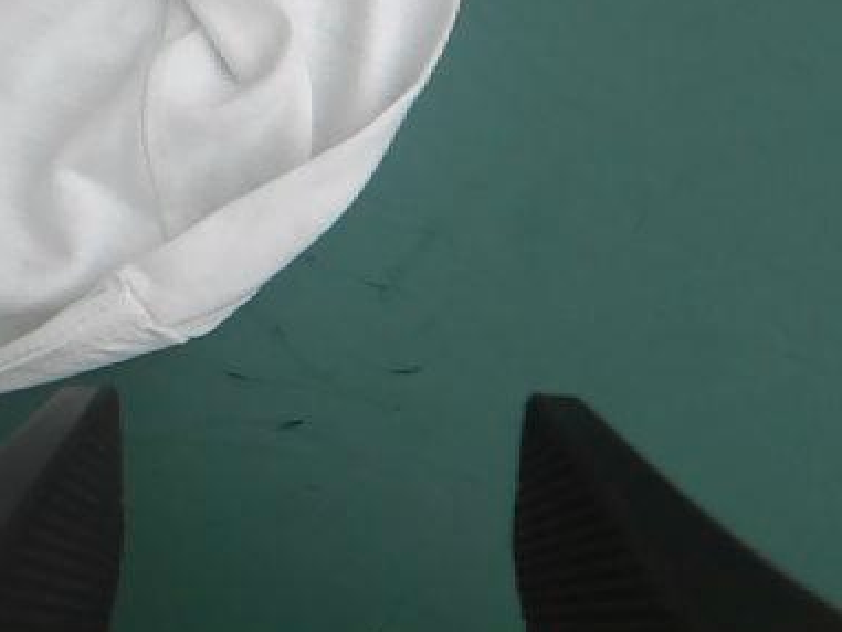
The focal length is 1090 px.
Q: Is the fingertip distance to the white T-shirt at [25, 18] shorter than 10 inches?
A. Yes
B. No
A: A. Yes
